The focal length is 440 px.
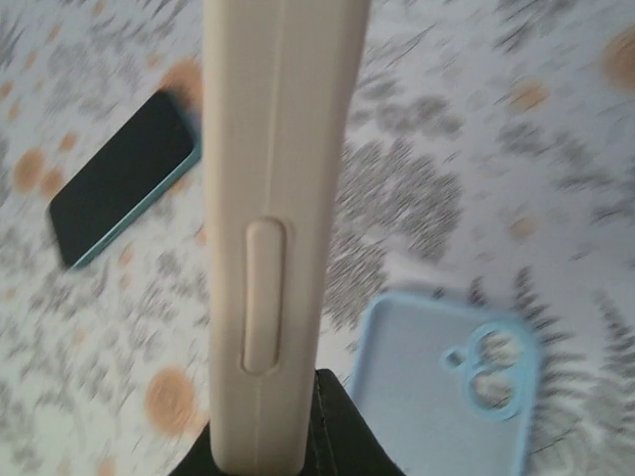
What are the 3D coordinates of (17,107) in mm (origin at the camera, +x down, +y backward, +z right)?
(-127, -401, -292)

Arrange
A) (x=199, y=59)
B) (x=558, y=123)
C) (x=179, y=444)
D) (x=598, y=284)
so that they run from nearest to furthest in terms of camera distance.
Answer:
(x=598, y=284) → (x=558, y=123) → (x=179, y=444) → (x=199, y=59)

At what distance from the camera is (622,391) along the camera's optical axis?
0.602ft

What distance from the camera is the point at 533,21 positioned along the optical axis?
231mm

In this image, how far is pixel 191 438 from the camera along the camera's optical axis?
0.249 meters

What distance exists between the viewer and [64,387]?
11.63 inches

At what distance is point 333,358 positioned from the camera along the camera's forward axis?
229 mm

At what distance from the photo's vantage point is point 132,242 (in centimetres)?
30.2

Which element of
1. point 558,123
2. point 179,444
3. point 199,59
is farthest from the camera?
point 199,59

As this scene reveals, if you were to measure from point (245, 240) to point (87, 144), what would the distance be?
36.0 centimetres

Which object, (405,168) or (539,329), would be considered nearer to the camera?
(539,329)

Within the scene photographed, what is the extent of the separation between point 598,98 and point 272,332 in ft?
0.731

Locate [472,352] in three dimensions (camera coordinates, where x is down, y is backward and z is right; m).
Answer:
(0.052, -0.205, 0.070)

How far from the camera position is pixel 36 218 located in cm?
35.1

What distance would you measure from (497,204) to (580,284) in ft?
0.161

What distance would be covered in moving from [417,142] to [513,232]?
0.220ft

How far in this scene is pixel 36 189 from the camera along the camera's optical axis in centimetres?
36.1

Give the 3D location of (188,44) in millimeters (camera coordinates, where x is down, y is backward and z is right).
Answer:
(-147, -326, -98)

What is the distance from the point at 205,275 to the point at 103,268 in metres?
0.092

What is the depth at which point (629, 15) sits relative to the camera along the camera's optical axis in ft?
0.706

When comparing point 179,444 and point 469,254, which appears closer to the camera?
point 469,254

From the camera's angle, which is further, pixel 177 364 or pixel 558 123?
pixel 177 364

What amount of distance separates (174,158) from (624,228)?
252mm
